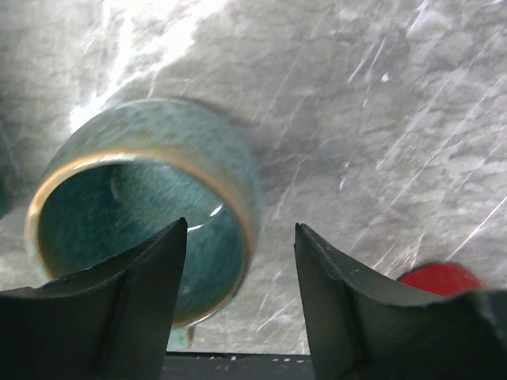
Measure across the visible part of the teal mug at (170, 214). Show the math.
True span ≈ 8.8 cm
Edges: (52, 159), (253, 253)
Span in pixels = √((253 − 52)² + (253 − 159)²) = 222 px
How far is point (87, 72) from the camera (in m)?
0.172
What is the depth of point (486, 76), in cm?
18.9
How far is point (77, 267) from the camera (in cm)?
15.0
